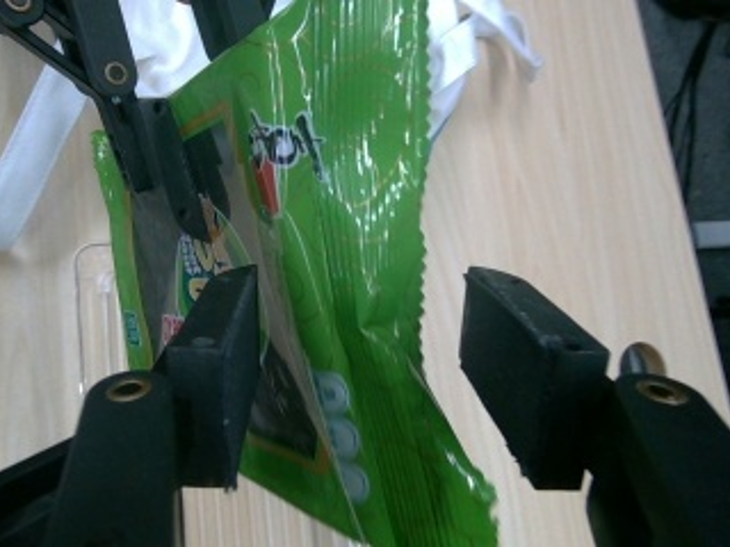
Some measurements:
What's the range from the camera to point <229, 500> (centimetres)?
30.1 centimetres
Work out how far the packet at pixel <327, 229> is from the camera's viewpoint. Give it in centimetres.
9.6 centimetres
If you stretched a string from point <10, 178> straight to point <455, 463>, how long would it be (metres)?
0.258 metres
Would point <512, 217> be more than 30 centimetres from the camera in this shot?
yes
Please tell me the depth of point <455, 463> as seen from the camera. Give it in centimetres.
9.4 centimetres
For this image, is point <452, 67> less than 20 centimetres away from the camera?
no
